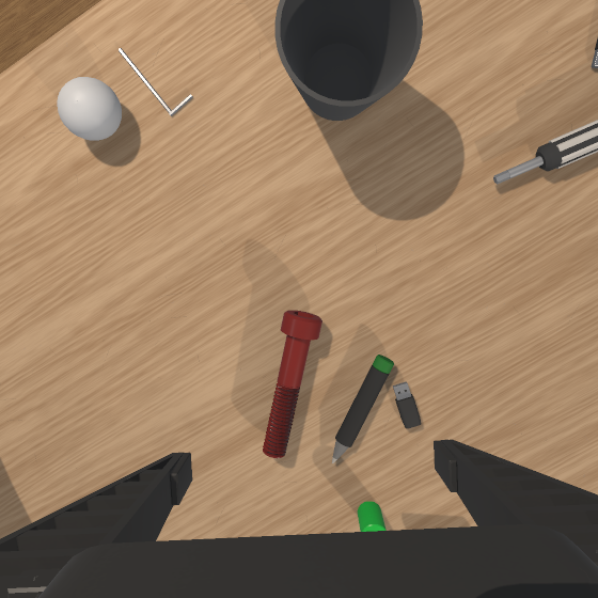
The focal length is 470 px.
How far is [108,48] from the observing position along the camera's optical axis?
35.3 cm

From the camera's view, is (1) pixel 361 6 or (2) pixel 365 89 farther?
(2) pixel 365 89

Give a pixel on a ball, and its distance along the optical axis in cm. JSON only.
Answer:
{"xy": [89, 108], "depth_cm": 32.1}

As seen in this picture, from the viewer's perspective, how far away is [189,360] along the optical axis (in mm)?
390

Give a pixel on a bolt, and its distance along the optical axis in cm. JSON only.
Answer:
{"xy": [289, 378], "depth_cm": 36.5}

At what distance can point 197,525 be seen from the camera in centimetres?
41.4

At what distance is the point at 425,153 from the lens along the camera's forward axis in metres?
0.360

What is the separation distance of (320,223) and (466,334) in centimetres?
14.9

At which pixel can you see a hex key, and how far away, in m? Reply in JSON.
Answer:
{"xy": [152, 89], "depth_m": 0.354}

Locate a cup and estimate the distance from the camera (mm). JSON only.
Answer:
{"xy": [347, 50], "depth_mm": 346}

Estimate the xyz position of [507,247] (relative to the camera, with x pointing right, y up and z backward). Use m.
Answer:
(0.165, 0.041, -0.370)

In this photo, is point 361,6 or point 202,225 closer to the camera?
point 361,6

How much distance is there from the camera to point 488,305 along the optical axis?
378 mm

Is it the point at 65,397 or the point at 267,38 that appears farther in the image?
the point at 65,397

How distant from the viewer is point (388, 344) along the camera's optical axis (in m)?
0.384

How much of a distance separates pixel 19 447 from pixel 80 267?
17.0cm

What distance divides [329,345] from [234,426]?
0.353 feet

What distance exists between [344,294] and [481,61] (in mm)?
201

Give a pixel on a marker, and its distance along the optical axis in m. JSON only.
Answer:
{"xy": [362, 405], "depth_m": 0.377}

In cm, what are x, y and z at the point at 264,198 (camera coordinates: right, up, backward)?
(-2.7, 7.9, -36.8)

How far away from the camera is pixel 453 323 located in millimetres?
380

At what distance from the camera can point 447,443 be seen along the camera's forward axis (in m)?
0.153

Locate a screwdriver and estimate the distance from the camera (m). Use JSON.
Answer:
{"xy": [559, 152], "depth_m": 0.338}
